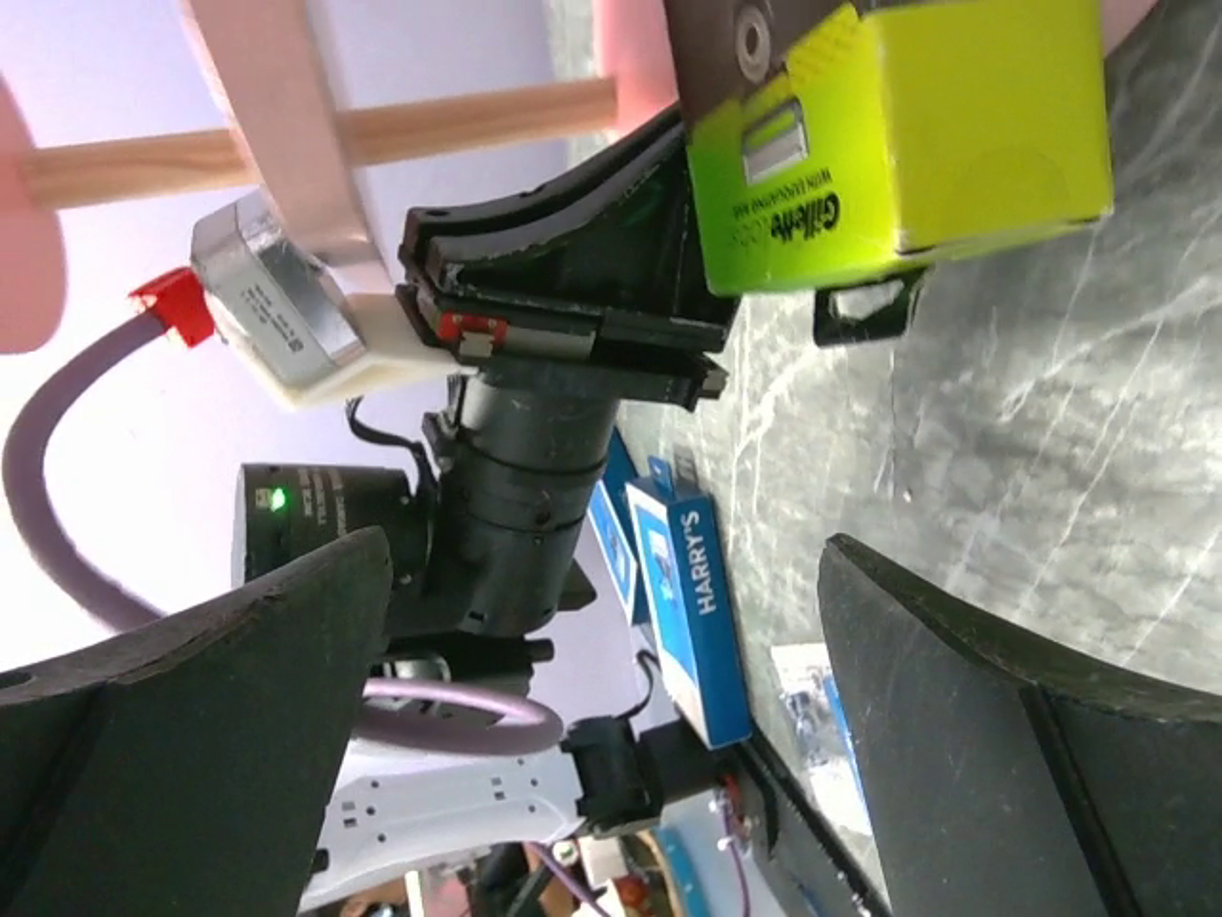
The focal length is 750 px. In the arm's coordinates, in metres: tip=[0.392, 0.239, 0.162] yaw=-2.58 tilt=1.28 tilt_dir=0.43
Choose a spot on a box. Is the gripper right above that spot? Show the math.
Box: at (919, 94)
Spot straight below the gripper: (1195, 407)
Offset right in the image ≈ -0.016 m
Offset up in the image ≈ 0.075 m
Image right, in the arm's axes = (cos(yaw), sin(yaw)) = (cos(-2.58), sin(-2.58)) = (-0.846, -0.533)
Image up, in the arm's axes = (-sin(yaw), cos(yaw)) = (0.533, -0.846)
Move = offset right * image right + offset up * image up = -0.016 * (-0.846, -0.533) + 0.075 * (0.533, -0.846) = (0.054, -0.055) m
Target = tip + move = (0.392, 0.239) + (0.054, -0.055) = (0.446, 0.184) m
Distance to move = sqrt(0.054^2 + (-0.055)^2) = 0.077 m
Lined up (within 0.02 m)? 0.077 >= 0.02, so no
